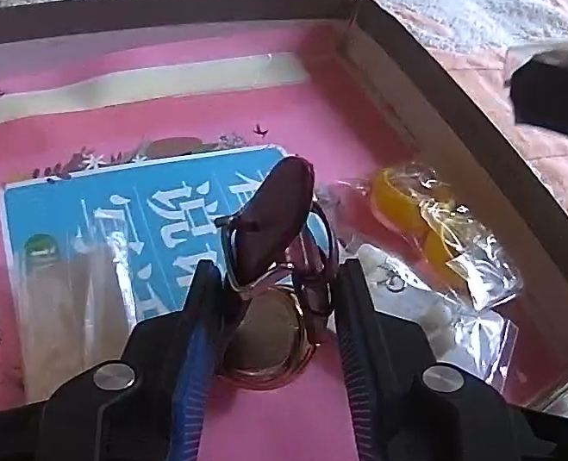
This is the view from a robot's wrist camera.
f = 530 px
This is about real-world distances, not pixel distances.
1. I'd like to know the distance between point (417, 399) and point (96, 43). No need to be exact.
roughly 22 centimeters
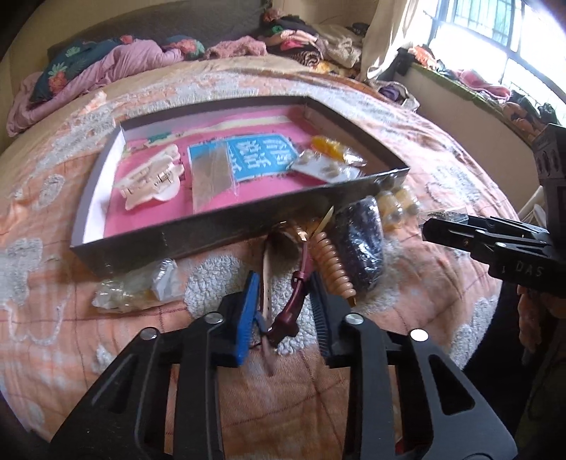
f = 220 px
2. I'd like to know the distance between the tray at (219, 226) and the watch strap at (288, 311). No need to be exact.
roughly 7 centimeters
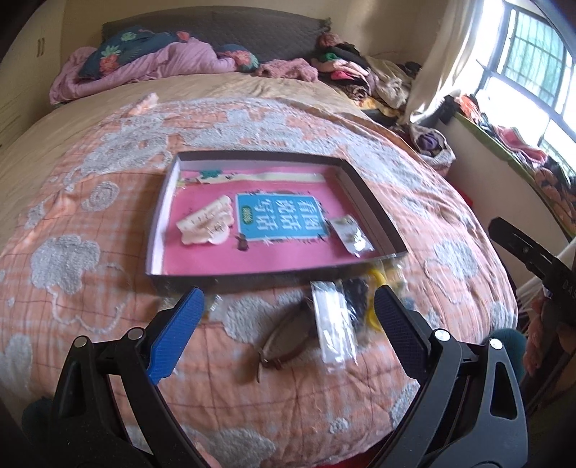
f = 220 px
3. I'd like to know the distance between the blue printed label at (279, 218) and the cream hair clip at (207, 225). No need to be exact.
roughly 10 centimeters
